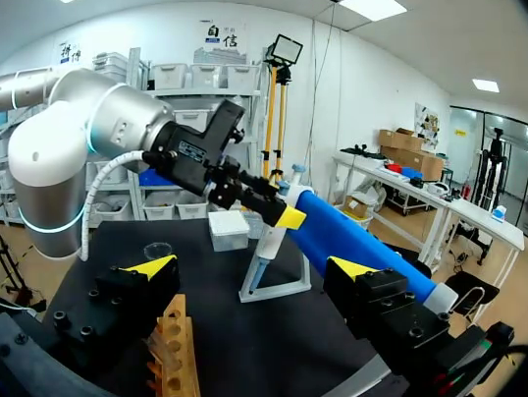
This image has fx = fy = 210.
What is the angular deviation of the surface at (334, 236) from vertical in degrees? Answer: 19
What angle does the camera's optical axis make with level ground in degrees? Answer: 22
